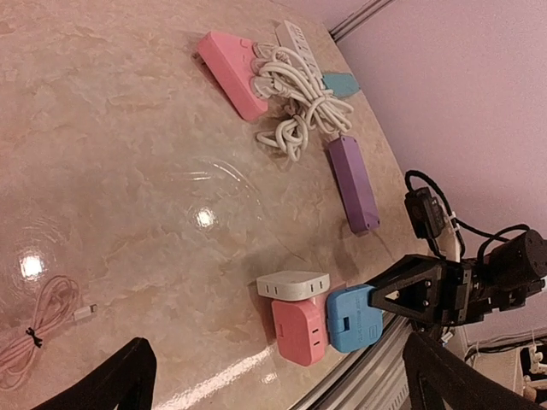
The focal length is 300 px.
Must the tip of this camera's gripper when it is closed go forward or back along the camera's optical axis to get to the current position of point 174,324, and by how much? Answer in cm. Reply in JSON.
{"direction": "forward", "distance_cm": 15.7}

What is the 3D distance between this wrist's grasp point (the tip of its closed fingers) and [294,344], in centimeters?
19.7

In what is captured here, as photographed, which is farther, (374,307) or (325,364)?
(325,364)

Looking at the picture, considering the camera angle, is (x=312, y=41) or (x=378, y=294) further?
(x=312, y=41)

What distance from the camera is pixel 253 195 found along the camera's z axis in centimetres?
36.6

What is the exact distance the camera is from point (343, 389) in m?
0.35

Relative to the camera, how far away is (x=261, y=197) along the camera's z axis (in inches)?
14.70

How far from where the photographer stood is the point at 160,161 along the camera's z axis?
0.30 meters

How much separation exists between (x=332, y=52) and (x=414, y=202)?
56.7cm

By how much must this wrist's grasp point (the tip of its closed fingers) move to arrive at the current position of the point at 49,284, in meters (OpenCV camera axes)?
(-0.156, 0.003, 0.068)

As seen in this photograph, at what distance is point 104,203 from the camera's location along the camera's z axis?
0.24 m

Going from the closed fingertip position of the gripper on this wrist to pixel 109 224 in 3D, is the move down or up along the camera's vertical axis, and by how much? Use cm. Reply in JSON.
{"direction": "up", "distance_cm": 3.4}

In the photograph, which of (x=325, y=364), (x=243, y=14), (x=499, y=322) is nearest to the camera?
(x=325, y=364)

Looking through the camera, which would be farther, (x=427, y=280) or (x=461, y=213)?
(x=461, y=213)

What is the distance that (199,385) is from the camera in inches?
9.52

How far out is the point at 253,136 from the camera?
15.84 inches

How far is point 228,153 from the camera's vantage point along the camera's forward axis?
36.2 cm

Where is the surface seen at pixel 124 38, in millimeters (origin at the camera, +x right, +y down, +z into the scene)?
(-191, -213, 311)

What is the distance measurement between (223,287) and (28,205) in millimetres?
204

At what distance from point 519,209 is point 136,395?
0.81 m

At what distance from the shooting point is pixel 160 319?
243mm

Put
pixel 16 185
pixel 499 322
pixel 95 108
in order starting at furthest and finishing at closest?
pixel 499 322 > pixel 95 108 > pixel 16 185

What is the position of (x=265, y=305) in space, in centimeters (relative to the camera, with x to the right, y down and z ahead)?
(-1.0, 11.0, 32.2)

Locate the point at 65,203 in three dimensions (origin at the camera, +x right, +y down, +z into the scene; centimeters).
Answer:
(-18.2, -0.2, 21.9)

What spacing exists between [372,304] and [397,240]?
340 mm

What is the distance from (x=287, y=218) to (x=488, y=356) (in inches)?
30.66

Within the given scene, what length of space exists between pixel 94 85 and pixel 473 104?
78.4 centimetres
